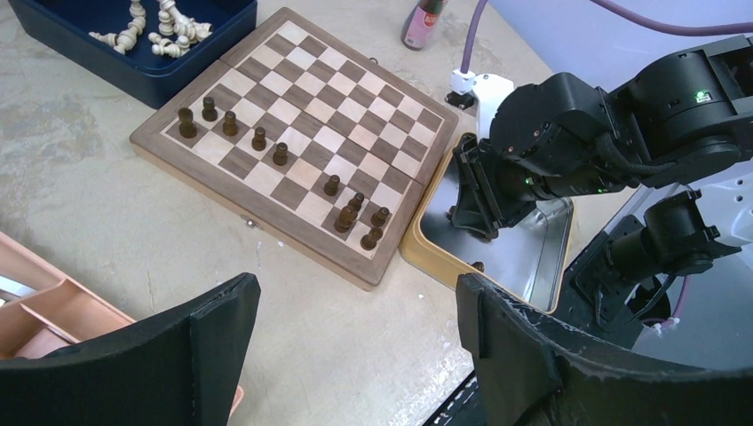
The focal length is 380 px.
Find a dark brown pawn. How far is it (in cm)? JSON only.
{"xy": [186, 129], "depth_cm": 38.1}
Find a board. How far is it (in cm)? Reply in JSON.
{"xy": [364, 129], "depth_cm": 47.3}
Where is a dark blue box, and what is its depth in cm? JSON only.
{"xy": [150, 75], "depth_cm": 37.4}
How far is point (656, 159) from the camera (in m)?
0.261
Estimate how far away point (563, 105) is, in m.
0.248
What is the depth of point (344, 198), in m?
0.422
